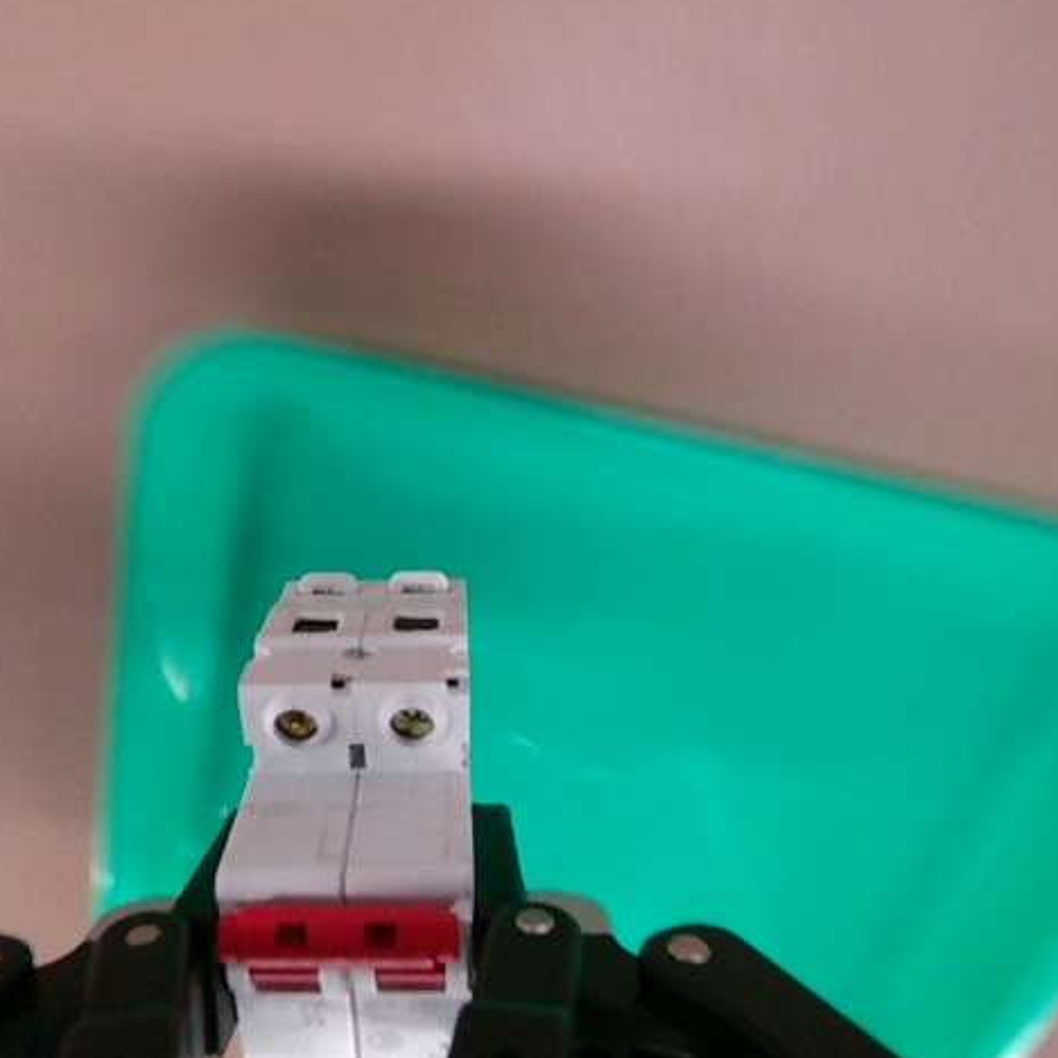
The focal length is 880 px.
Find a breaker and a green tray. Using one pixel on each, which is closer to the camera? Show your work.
Breaker: at (344, 873), depth: about 12.1 cm
Green tray: at (803, 704), depth: about 28.7 cm
Comparison: 12.1 < 28.7
Closer to the camera: breaker
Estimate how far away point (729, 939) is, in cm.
10.9
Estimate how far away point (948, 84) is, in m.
0.22
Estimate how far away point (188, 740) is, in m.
0.31
